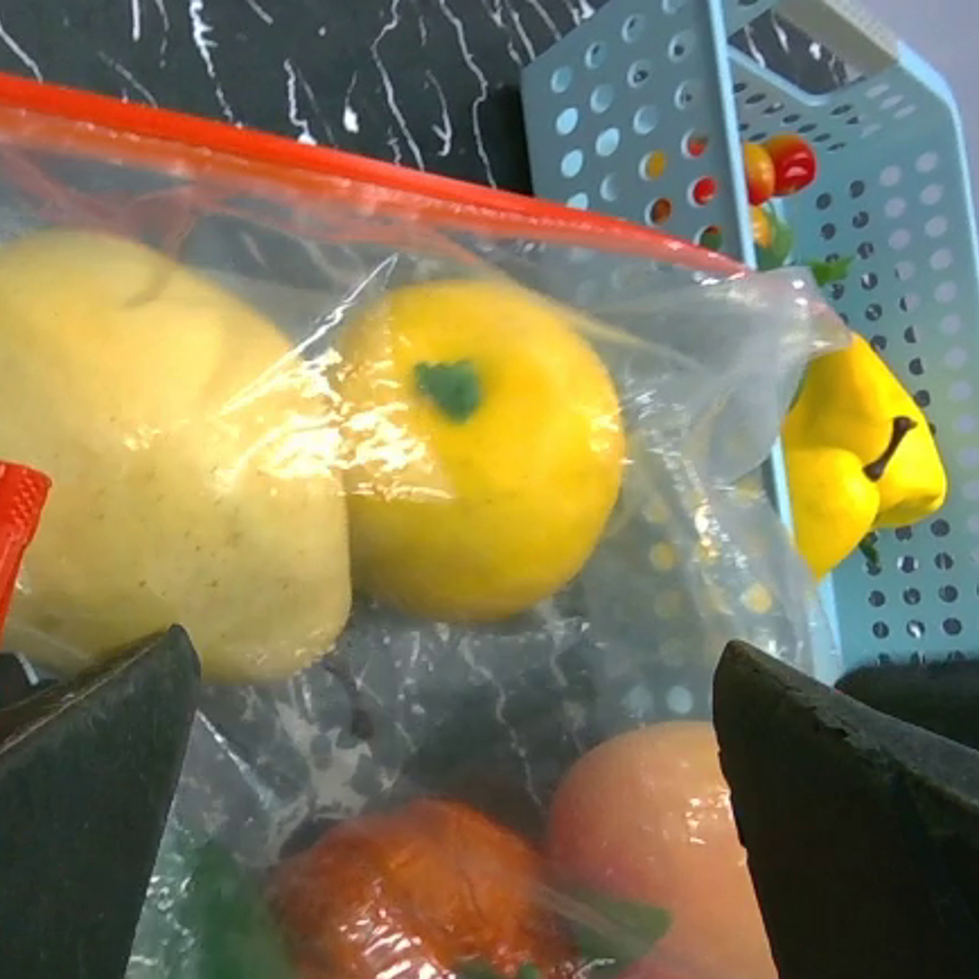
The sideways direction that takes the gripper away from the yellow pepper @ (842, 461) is left.
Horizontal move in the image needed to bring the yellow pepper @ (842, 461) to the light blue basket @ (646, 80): left.
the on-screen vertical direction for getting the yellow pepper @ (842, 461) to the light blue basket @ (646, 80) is up
